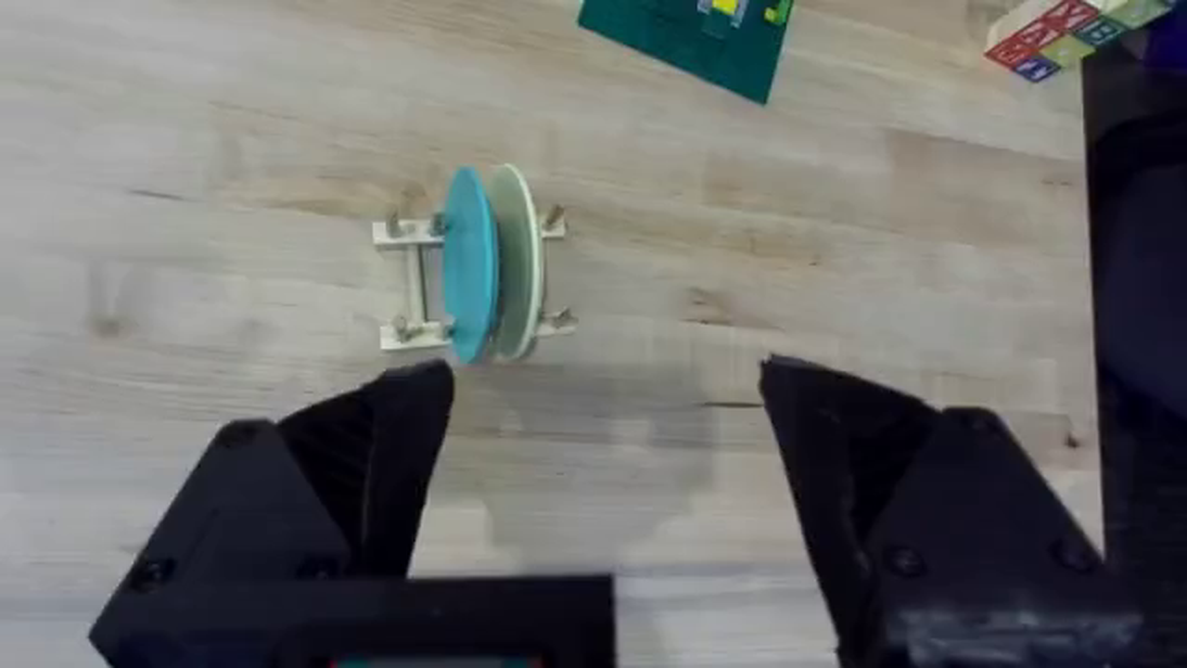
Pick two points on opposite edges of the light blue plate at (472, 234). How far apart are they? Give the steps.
Actual size: about 10.5 cm
Opposite edges: (471, 169), (471, 360)
Size in pixels = 360 - 169 = 191 px
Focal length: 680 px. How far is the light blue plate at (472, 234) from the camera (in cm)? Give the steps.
Depth = focal length * actual size / size in pixels = 680 * 10.5 / 191 = 37.4 cm
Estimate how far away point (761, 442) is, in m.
0.50
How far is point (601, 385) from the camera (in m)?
0.47
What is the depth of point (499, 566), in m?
0.44
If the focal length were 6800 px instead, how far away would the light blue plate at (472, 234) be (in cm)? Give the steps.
Depth = focal length * actual size / size in pixels = 6800 * 10.5 / 191 = 373.8 cm
